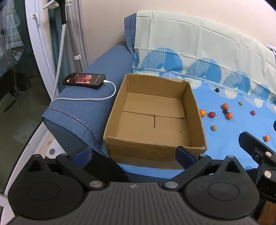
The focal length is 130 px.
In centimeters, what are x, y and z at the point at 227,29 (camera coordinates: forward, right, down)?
(52.2, 60.3, -56.2)

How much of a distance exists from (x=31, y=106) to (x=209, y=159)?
146.1cm

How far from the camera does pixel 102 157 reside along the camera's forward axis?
0.38 meters

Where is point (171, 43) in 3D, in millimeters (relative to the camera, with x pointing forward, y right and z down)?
(682, 230, -441)

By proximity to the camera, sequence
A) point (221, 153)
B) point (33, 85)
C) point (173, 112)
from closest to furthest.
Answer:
point (221, 153) → point (173, 112) → point (33, 85)

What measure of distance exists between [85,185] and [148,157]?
0.32 m

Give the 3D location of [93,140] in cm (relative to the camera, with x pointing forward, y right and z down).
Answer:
(35.3, -11.9, 7.1)

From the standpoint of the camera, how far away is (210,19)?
1.940 feet

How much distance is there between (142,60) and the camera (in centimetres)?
77.1

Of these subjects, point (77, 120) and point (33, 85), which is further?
point (33, 85)

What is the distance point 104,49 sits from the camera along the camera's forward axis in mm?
992

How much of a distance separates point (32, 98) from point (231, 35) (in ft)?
6.06

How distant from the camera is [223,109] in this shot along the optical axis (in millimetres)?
584

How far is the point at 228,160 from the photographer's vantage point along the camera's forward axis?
7.6 cm

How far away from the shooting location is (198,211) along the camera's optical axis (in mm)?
38

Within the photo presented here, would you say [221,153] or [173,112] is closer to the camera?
[221,153]

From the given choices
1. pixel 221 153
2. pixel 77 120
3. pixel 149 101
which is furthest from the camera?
pixel 149 101

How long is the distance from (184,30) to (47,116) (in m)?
0.82

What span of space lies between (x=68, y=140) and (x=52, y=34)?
80.9 cm

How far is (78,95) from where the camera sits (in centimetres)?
38.5

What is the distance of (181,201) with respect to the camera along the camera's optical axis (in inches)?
1.81

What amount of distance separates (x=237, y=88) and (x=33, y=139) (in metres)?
1.69
